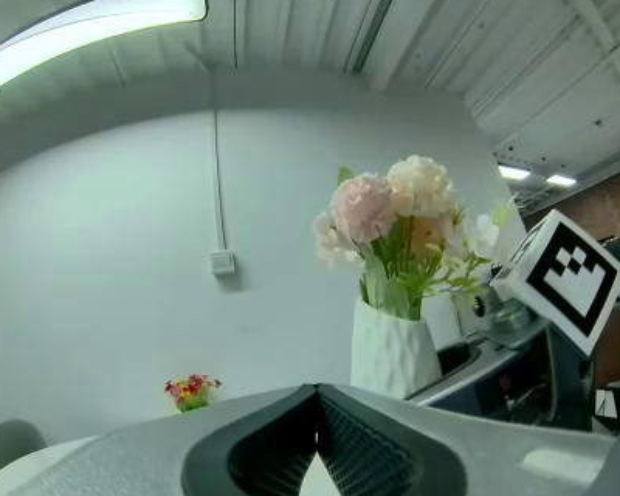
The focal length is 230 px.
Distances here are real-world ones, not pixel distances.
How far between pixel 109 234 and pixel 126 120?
70.2 centimetres

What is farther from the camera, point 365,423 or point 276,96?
point 276,96

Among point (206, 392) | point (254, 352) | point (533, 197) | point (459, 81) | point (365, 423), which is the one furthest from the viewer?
point (533, 197)

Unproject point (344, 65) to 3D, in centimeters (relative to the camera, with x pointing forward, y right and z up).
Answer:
(143.0, 22.5, 128.3)

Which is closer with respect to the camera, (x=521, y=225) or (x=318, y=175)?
(x=318, y=175)

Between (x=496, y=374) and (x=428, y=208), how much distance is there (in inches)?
4.22

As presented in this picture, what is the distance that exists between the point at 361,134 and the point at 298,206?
638mm

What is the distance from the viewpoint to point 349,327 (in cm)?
91.9

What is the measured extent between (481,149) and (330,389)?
214.1 centimetres

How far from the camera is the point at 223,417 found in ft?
0.226

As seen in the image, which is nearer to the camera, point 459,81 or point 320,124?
point 320,124

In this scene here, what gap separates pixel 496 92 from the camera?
5.422ft

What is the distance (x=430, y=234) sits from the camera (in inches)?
5.74

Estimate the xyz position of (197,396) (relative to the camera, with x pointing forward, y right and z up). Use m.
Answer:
(0.650, -0.381, -0.482)

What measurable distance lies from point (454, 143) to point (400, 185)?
71.11 inches

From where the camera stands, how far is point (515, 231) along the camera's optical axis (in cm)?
133.6

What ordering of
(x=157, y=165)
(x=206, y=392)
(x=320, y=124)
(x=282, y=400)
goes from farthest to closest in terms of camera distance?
1. (x=320, y=124)
2. (x=157, y=165)
3. (x=206, y=392)
4. (x=282, y=400)

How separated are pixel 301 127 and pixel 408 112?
2.707 ft

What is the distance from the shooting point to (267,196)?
1.047 m

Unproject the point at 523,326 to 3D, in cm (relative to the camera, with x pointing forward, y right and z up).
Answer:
(10.7, 13.2, -4.6)

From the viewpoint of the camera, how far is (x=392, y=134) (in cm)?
134.7

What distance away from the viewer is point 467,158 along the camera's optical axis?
144.3cm

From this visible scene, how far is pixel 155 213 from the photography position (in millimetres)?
932
